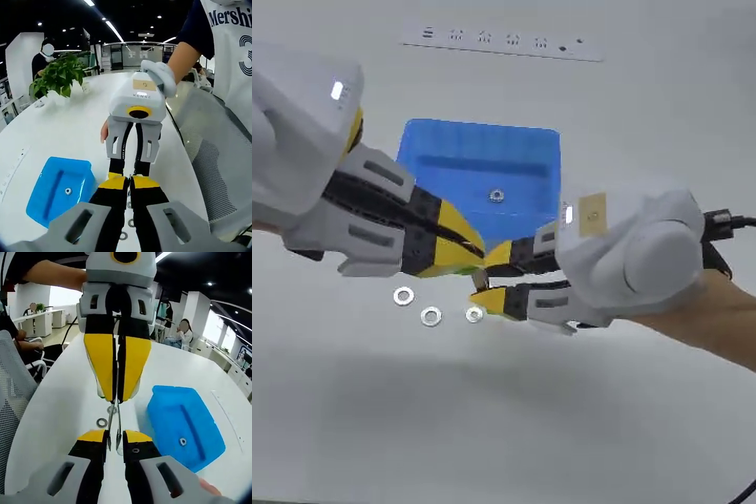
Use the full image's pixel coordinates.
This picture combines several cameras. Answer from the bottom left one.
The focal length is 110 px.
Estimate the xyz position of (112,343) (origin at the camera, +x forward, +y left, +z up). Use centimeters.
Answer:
(7.5, 0.9, 2.5)

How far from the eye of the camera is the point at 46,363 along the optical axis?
0.613 meters

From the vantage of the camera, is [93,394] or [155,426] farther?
[93,394]

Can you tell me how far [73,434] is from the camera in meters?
0.144

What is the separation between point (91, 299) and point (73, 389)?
0.623ft

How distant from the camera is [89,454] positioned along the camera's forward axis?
0.059 m

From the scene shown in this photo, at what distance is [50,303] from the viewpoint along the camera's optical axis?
292.5cm

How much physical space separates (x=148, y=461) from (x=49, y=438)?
0.155m

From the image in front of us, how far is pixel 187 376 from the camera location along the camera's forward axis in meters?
0.395

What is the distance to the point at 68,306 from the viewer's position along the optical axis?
3.180 metres

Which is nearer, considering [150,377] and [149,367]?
[150,377]

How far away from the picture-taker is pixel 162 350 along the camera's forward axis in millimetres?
574

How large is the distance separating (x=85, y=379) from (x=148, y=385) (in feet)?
0.531

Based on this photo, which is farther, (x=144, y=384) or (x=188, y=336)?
(x=188, y=336)

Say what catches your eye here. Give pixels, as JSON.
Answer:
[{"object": "tweezers", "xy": [119, 421]}]

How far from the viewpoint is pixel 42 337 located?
7.713 ft

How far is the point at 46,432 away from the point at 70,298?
4658 mm

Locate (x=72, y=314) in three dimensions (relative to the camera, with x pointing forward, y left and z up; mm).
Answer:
(3409, 2009, 2497)
